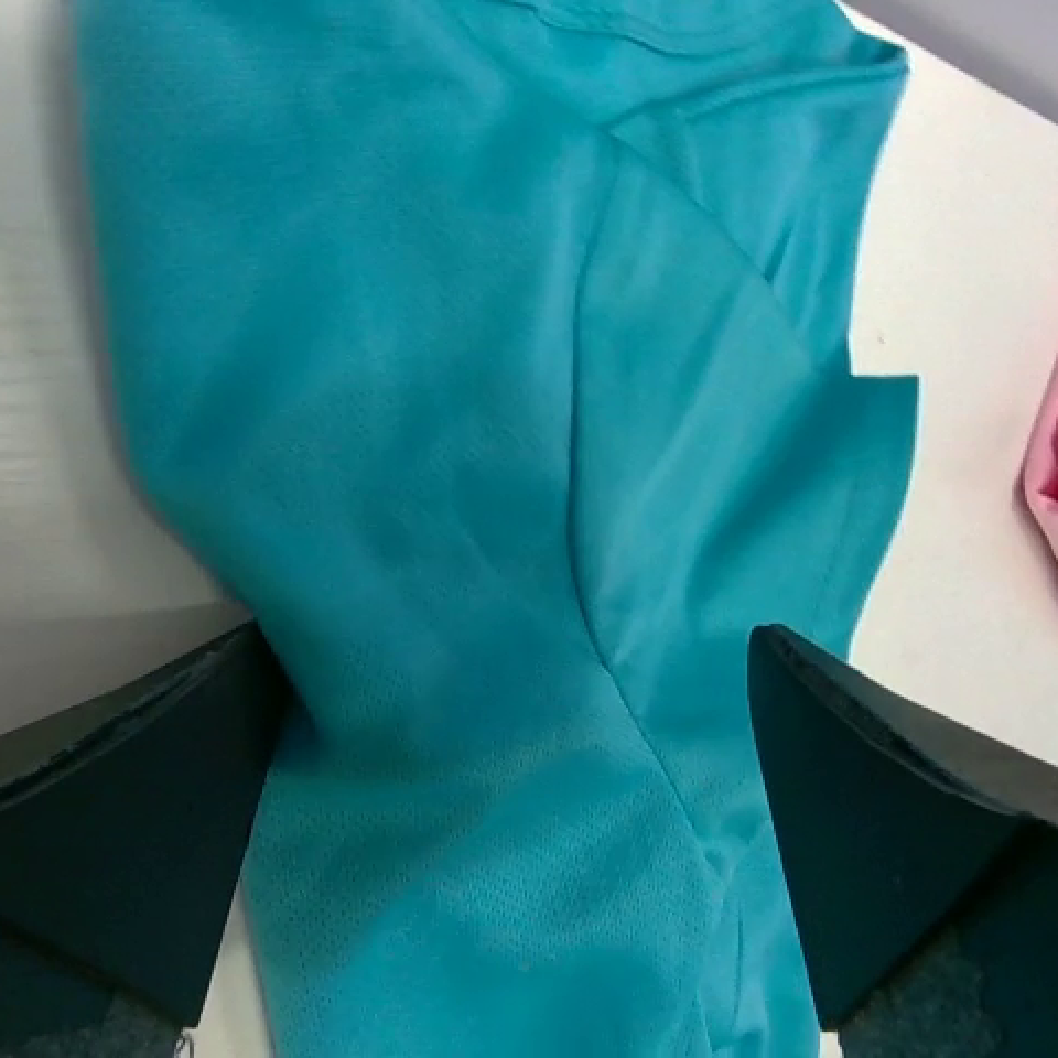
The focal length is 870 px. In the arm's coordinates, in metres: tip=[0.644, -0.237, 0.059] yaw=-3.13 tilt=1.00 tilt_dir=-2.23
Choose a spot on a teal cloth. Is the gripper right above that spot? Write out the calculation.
Teal cloth: at (477, 281)
Spot straight below the gripper: (459, 619)
Offset right in the picture ~ 0.008 m
Offset up in the picture ~ 0.062 m
Picture right, in the arm's axes = (cos(yaw), sin(yaw)) = (cos(-3.13), sin(-3.13)) = (-1.000, -0.012)
Picture up, in the arm's axes = (-sin(yaw), cos(yaw)) = (0.012, -1.000)
Move = offset right * picture right + offset up * picture up = 0.008 * (-1.000, -0.012) + 0.062 * (0.012, -1.000) = (-0.007, -0.062) m
New position = tip + move = (0.644, -0.237) + (-0.007, -0.062) = (0.637, -0.299) m
Distance to move = sqrt((-0.007)**2 + (-0.062)**2) = 0.062 m
Lined up (within 0.02 m)? 0.062 >= 0.02, so no
